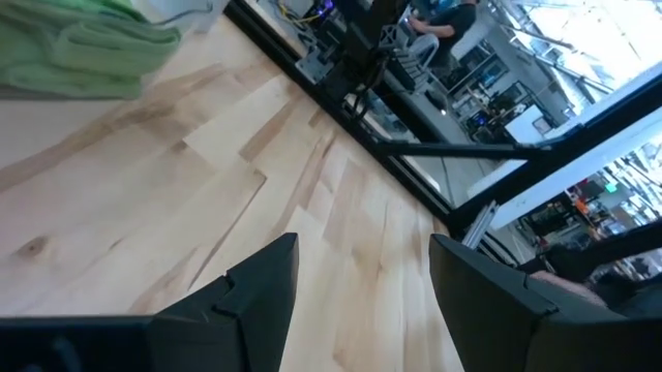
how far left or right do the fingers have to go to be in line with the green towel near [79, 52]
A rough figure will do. The left/right displacement of the green towel relative to the tool tip is 179 mm to the left.
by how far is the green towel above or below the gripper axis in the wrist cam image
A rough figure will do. For the arm to point straight at the green towel, its up/down shift in the gripper's own frame is 66 mm up.
